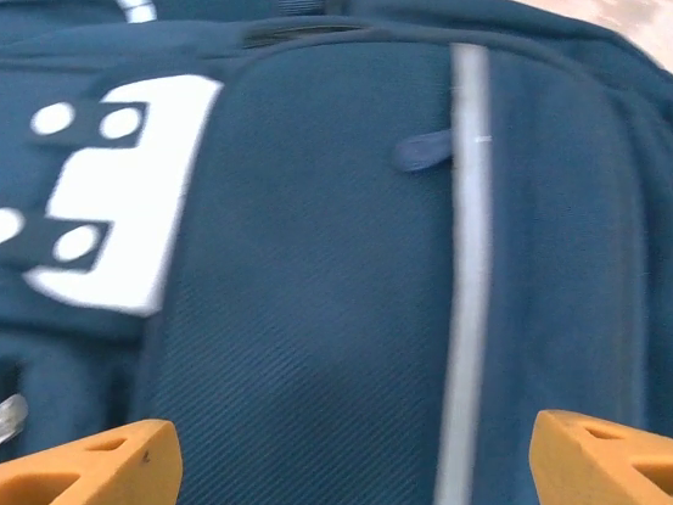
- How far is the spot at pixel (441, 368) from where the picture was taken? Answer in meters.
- about 0.150 meters
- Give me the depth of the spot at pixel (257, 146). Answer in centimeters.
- about 18.2 centimeters
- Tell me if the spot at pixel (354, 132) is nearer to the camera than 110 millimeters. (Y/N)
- N
